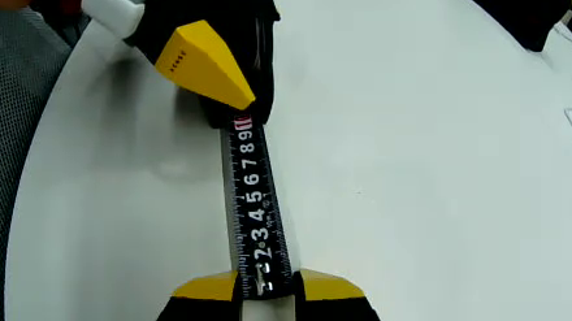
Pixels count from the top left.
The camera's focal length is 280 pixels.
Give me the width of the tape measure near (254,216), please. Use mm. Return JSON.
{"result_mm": 24}

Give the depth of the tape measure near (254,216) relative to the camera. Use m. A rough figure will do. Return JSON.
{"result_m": 0.13}

